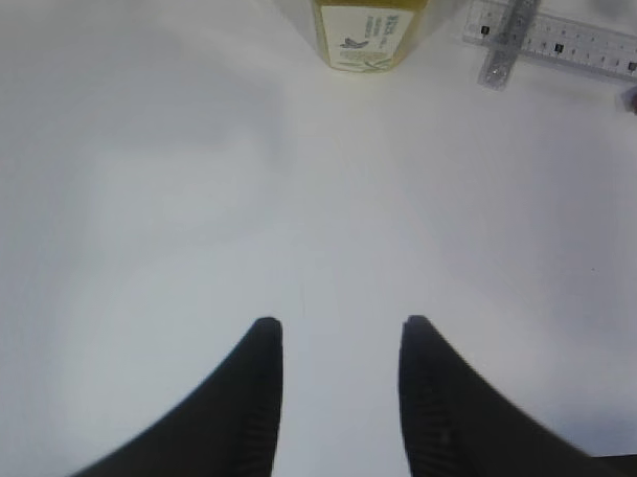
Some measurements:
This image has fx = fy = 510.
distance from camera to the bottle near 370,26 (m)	0.26
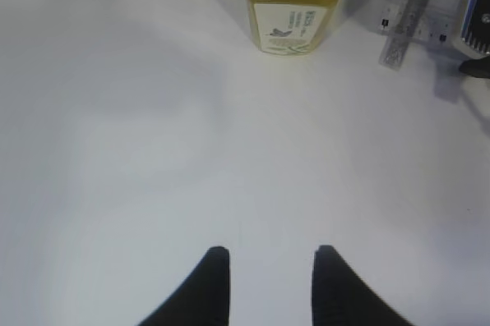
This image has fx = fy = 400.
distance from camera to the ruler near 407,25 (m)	0.35
